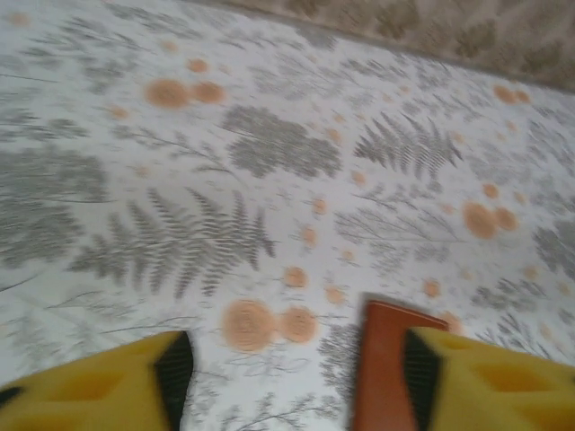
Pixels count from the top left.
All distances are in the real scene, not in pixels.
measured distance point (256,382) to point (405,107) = 0.37 metres
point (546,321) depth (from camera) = 0.36 metres
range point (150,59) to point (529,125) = 0.53 metres
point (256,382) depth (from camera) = 0.26 metres
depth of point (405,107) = 0.45 metres
